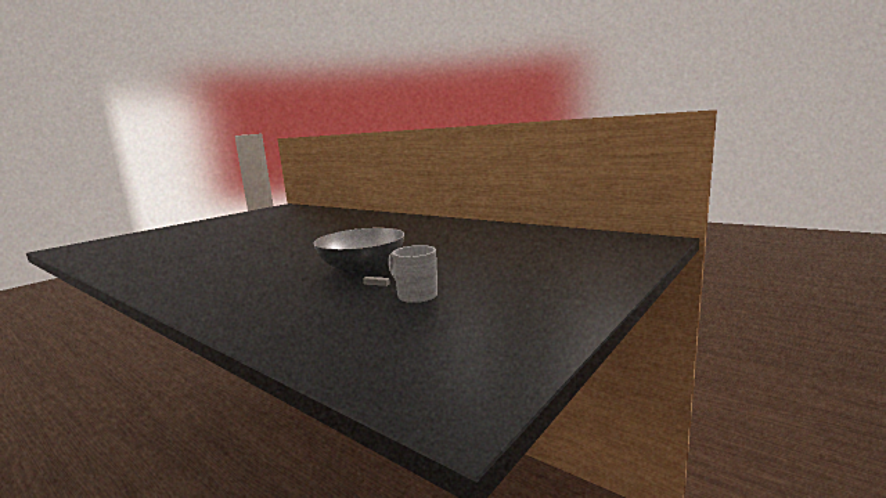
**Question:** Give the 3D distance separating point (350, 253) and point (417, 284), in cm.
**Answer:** 19.7

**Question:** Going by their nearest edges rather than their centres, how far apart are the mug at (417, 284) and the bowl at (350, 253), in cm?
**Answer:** 6.8

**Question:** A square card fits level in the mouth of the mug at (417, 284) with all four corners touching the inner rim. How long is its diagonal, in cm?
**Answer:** 6.7

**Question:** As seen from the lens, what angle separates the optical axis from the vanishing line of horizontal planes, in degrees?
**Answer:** 15

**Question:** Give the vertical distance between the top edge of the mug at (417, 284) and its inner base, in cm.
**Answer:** 7.3

